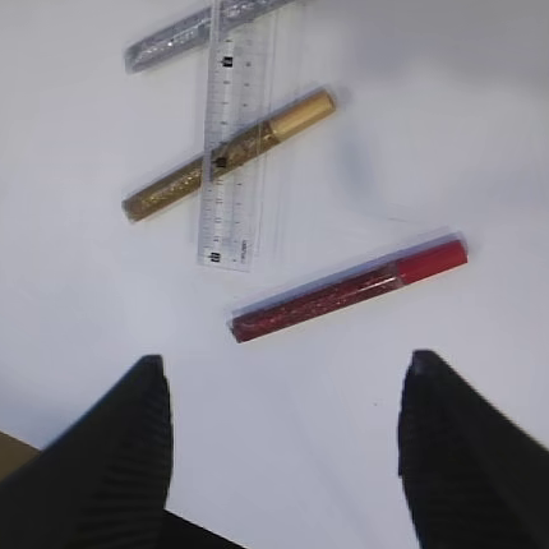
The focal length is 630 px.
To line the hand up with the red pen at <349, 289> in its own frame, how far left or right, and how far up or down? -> right by 1.5 inches; down by 3.2 inches
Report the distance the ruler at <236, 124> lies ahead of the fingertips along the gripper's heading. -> 8.5 inches
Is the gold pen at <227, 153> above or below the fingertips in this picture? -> above
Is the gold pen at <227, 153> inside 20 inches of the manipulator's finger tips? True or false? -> true
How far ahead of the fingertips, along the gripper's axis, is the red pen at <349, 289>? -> 6.9 inches
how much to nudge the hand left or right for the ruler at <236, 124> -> left by 0.7 inches
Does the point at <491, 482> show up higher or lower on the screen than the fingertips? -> lower
